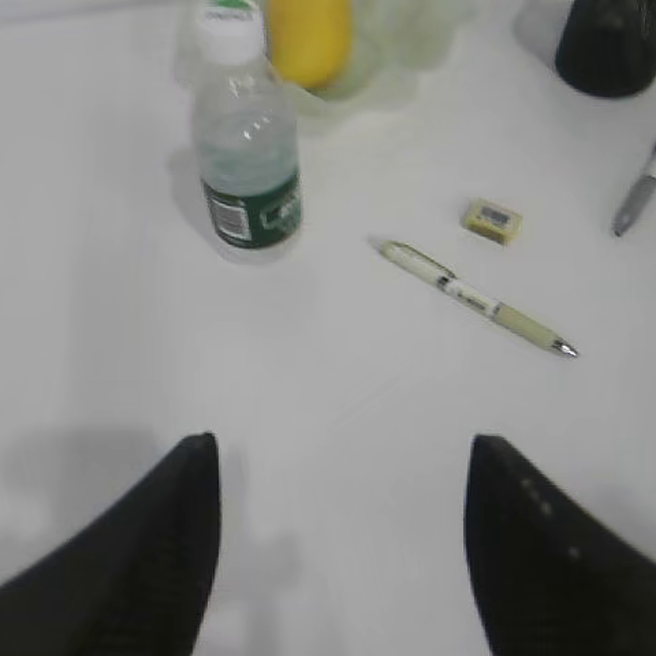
### Nudging the yellow eraser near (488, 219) so it sits nearer the image's vertical centre line means moving it which way, left or right?
Left.

### Suppose the gripper grabbed at its current spot and missed the yellow eraser; from the camera's view, was the yellow eraser to the right or left of the miss?
Right.

### Should someone push the bottle near (242, 112) leftward, as the camera sees it, to bring it within the gripper's reach?
No.

### If this image is rotated 90 degrees counterclockwise, would the bottle near (242, 112) end up above or below the gripper?
Below.

